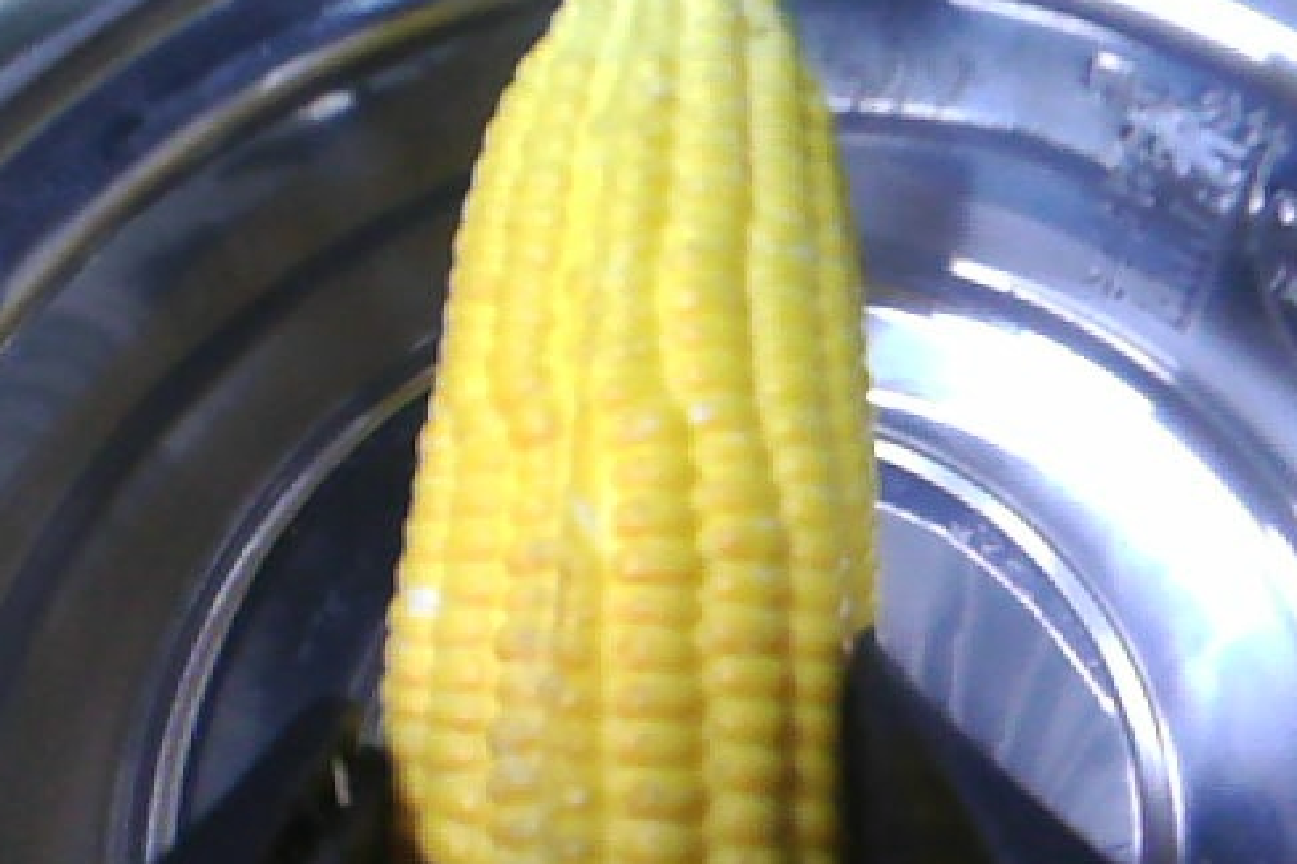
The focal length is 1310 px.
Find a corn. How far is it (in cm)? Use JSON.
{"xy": [633, 596], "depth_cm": 9.4}
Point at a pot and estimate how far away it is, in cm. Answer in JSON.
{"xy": [83, 410], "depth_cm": 19.2}
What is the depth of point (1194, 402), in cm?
20.0
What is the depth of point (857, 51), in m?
0.197
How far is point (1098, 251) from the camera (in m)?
0.201
